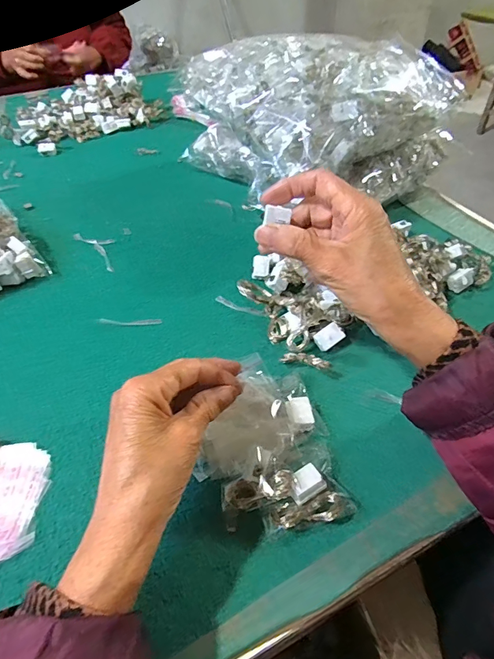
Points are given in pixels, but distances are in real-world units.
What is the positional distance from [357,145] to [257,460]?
0.353 m

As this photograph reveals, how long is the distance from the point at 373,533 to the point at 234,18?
2.026m

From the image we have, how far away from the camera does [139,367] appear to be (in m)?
0.388

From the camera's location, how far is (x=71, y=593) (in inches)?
7.87

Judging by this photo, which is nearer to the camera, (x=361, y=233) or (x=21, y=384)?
(x=361, y=233)

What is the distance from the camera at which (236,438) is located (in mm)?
312

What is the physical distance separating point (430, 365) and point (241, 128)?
1.202ft

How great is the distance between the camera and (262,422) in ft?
1.053

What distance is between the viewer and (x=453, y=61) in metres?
2.087

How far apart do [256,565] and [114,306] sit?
29.8 cm

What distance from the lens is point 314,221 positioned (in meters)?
0.296

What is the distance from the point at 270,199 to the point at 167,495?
20.8cm

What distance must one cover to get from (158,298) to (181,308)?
0.035 m

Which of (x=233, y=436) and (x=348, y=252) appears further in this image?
(x=233, y=436)

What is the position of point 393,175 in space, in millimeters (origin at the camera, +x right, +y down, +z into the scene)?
(189, -199, 511)

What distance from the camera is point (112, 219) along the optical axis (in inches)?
22.44

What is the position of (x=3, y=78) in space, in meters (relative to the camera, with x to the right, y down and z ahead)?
(-0.641, -0.660, 1.039)

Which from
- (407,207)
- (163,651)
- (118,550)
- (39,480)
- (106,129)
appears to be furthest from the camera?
(106,129)

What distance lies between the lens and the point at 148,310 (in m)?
0.440

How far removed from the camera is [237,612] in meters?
0.255

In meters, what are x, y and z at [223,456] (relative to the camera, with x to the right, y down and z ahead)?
(-0.018, 0.100, 0.309)

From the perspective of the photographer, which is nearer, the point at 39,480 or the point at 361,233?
the point at 361,233

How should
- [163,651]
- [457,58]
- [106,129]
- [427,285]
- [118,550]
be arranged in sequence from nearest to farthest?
1. [118,550]
2. [163,651]
3. [427,285]
4. [106,129]
5. [457,58]
